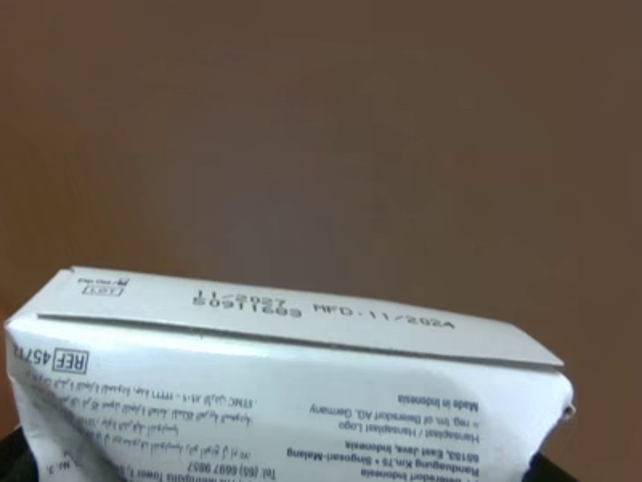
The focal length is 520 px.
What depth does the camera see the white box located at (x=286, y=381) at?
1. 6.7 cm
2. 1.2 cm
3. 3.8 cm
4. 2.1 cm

1. 6.7 cm

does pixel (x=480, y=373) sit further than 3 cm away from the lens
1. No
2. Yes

2. Yes

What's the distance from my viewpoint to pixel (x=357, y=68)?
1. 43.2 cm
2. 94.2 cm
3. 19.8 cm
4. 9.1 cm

3. 19.8 cm

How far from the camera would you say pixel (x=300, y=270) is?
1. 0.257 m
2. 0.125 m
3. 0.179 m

1. 0.257 m

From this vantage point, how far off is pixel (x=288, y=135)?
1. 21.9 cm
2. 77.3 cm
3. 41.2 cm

1. 21.9 cm

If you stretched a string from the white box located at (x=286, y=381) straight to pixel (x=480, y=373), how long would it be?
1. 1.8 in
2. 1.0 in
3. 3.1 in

2. 1.0 in

